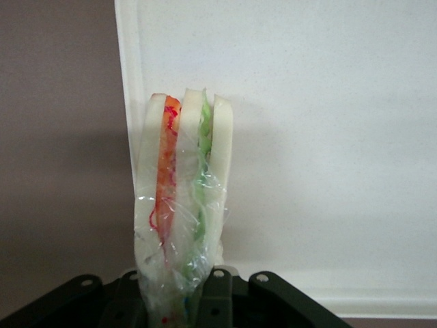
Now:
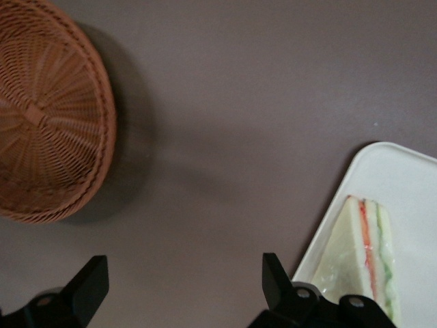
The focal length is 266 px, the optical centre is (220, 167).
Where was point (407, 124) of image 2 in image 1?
out of view
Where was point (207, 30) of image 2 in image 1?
out of view
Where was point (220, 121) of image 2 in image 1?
out of view
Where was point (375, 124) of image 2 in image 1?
out of view
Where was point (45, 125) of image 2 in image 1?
out of view
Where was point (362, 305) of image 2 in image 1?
on the gripper
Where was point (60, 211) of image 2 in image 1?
out of view
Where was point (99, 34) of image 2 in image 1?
out of view
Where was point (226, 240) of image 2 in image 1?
[28, 236]
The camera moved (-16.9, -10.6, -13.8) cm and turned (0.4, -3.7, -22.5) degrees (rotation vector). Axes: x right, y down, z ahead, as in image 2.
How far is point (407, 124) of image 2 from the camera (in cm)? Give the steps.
Same point in image 1: out of view, so can't triangulate
Depth by eye ≈ 30.6 cm
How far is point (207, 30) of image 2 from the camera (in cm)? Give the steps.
Same point in image 1: out of view, so can't triangulate
Depth by eye ≈ 32.7 cm
